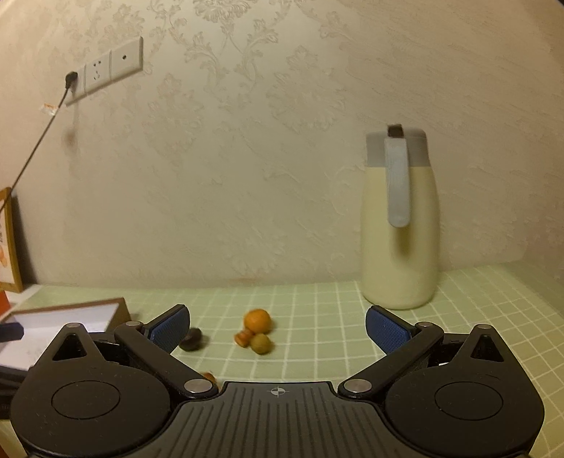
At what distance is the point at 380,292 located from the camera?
38.5 cm

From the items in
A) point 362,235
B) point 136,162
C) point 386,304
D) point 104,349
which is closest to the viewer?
point 104,349

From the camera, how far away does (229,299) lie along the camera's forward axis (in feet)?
1.55

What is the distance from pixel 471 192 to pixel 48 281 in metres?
1.17

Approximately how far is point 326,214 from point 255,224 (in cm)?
13.5

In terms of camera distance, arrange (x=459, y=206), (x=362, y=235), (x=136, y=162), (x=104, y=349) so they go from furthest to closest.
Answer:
(x=136, y=162), (x=459, y=206), (x=362, y=235), (x=104, y=349)

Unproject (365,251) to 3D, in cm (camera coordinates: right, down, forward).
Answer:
(12.8, 3.3, 40.4)

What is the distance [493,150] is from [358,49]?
13.33 inches

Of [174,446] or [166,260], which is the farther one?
[166,260]

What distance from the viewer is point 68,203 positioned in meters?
0.54

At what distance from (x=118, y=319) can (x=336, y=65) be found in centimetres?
57.6

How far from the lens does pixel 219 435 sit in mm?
39

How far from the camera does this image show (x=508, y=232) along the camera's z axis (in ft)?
1.48

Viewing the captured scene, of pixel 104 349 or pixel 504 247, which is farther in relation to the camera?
pixel 504 247

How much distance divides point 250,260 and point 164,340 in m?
0.44

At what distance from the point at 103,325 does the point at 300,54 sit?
2.012ft

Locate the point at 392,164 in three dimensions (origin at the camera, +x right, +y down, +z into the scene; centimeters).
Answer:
(13.2, -7.8, 29.9)

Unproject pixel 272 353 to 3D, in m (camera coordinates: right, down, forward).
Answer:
(-0.012, 0.160, 0.322)

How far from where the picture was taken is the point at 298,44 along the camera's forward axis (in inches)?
16.36

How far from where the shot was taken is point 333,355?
305 mm

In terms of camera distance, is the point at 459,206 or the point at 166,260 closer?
the point at 459,206

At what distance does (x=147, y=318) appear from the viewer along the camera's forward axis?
1.384ft

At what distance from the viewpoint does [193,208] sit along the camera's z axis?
1.695ft
